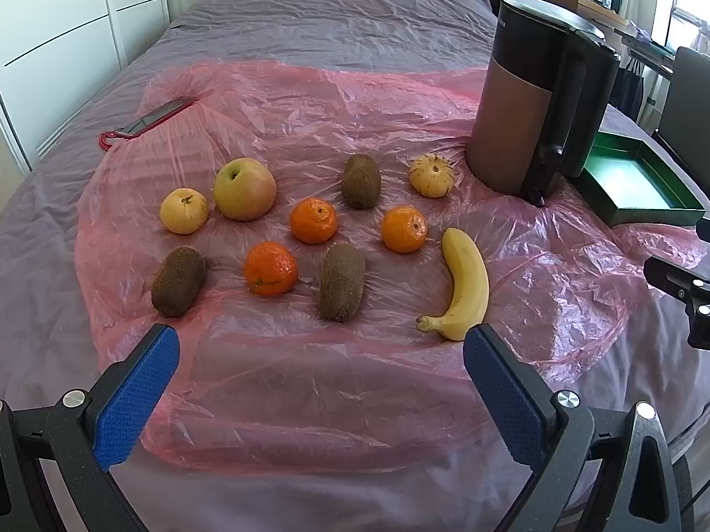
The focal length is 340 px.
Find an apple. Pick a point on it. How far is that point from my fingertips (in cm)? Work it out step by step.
Where the fingertips would meet: at (317, 317), depth ≈ 13.1 cm
Apple: at (245, 189), depth ≈ 33.3 cm
Ahead = object depth - fingertip depth = 33.3 - 13.1 = 20.2 cm
Right of the fingertips ≈ -7.4 cm
Down from the fingertips ≈ -7.6 cm
Total distance = √(ahead² + right² + down²) = √(20.2² + (-7.4)² + (-7.6)²) = 22.8 cm
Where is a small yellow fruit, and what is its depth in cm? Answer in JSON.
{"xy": [184, 211], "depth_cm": 33.1}
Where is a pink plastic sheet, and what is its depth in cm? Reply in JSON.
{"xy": [317, 124], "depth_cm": 44.4}
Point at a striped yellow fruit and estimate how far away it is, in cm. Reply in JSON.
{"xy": [432, 176], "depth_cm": 35.6}
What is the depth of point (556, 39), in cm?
22.2
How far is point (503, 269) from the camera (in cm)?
27.6
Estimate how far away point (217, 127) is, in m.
0.449
